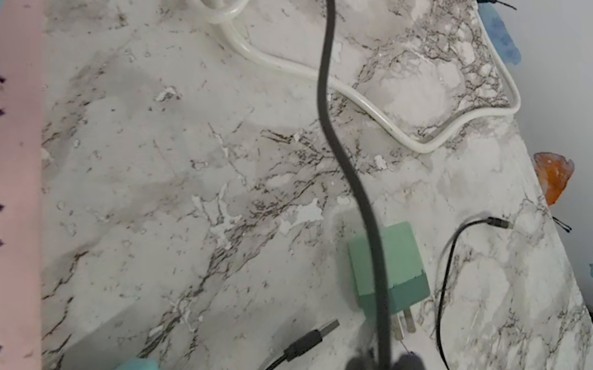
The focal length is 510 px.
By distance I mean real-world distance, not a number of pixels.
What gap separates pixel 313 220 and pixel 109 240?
11.7cm

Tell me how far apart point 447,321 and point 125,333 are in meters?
0.23

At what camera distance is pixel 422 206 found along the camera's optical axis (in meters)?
0.39

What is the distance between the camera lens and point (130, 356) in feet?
0.80

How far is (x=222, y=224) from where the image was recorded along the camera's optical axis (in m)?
0.28

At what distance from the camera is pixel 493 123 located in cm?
47.3

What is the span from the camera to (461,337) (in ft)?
1.29

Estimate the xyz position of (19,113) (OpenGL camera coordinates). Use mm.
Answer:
(-98, 26, -198)

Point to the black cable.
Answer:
(324, 87)

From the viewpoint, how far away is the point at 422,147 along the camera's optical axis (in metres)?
0.39

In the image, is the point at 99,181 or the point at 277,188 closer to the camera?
the point at 99,181

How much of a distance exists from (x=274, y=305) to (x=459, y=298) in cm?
17.4

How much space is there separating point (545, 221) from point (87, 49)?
0.46 m

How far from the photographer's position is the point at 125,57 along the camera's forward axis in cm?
25.4

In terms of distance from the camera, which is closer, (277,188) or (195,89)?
(195,89)

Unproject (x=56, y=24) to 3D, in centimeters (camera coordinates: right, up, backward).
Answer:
(-10.5, 6.8, -23.5)

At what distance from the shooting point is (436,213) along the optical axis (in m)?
0.40
